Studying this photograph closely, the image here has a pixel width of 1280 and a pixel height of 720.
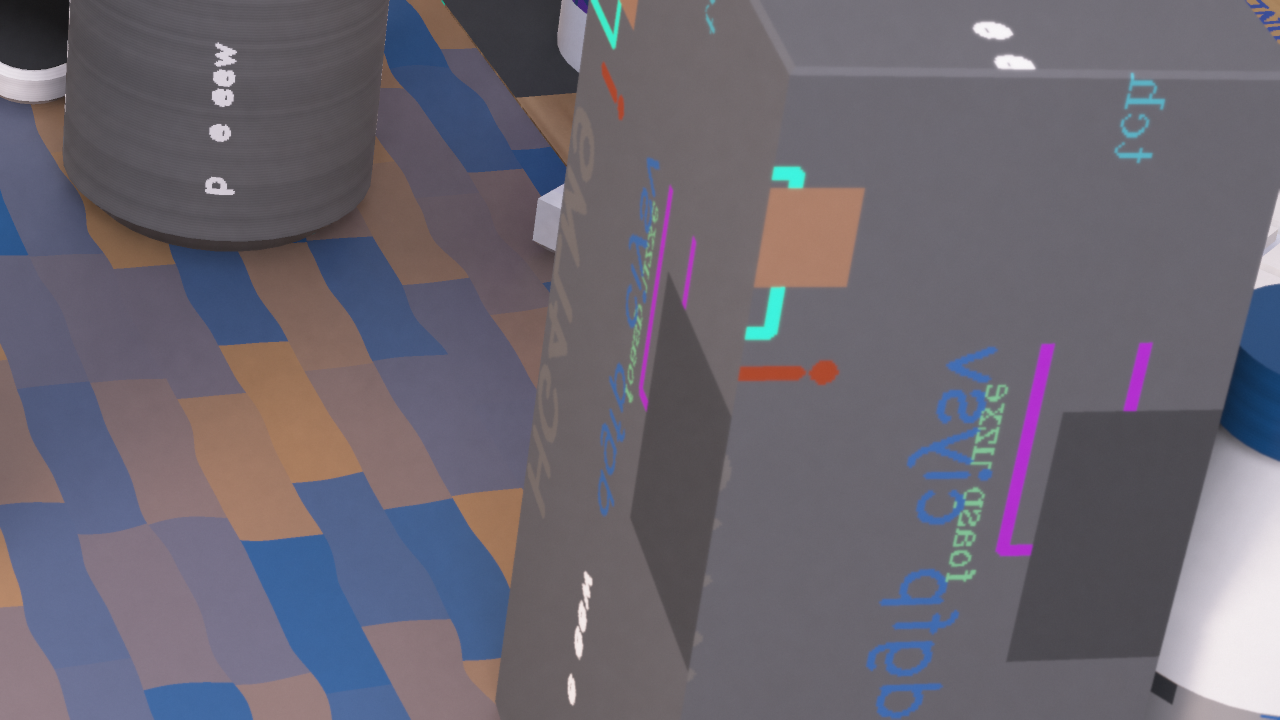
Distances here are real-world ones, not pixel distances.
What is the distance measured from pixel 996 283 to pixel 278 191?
277mm

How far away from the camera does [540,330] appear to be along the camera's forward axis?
701 millimetres

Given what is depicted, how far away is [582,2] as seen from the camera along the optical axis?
79.0 centimetres

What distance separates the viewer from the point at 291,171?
70.0cm

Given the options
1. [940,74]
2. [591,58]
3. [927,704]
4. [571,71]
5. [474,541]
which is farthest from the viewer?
[571,71]

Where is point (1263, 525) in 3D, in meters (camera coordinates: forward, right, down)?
(0.490, 0.087, 0.023)

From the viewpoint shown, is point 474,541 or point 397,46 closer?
point 474,541

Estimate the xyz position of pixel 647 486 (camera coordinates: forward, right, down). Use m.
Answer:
(0.496, 0.001, 0.018)

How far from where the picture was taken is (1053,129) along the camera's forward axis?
0.440 metres

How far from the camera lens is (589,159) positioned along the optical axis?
0.527 meters

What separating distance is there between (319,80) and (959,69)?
0.916 feet

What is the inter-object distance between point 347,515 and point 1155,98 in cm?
23.8

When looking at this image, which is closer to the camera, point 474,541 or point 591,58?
point 591,58

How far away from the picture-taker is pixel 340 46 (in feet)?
2.269

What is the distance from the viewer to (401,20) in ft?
2.656

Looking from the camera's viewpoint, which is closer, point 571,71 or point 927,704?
point 927,704

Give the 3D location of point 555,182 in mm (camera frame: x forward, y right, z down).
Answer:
(754, -18, -38)

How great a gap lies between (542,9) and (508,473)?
0.642 ft

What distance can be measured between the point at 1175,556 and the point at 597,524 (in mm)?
90

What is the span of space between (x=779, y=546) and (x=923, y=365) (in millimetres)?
32

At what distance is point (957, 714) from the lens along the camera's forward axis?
49.1 cm

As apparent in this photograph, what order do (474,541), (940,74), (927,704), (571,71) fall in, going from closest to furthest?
(940,74), (927,704), (474,541), (571,71)

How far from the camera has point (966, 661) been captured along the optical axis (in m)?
0.486
